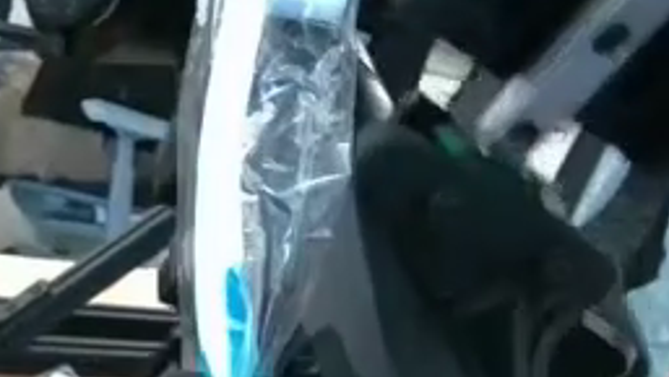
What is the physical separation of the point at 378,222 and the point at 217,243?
0.049 metres

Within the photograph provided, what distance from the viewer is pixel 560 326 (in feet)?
0.537

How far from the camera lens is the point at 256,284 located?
10.1 centimetres

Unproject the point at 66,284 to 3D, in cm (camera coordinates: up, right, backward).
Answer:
(-6.3, -17.7, -53.6)

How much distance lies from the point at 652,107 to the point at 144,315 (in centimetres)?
52.1

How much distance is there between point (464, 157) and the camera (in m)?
0.153

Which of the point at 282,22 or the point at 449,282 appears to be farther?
the point at 449,282

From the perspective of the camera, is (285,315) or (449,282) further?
(449,282)

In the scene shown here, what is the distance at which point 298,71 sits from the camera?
0.115m

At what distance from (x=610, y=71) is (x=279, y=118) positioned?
2.74 inches

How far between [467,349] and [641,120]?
0.052 metres

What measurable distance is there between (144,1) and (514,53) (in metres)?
0.132

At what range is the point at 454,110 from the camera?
6.43 inches

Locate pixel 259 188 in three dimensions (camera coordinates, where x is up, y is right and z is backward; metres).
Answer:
(0.000, -0.010, -0.107)

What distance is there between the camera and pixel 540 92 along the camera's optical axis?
15.4 centimetres

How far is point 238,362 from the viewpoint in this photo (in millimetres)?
96

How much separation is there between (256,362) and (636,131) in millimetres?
97

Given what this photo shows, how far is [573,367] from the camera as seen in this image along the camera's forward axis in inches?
8.42

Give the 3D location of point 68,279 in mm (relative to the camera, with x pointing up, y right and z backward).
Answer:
(-59, -175, -537)

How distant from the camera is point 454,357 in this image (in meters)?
0.147
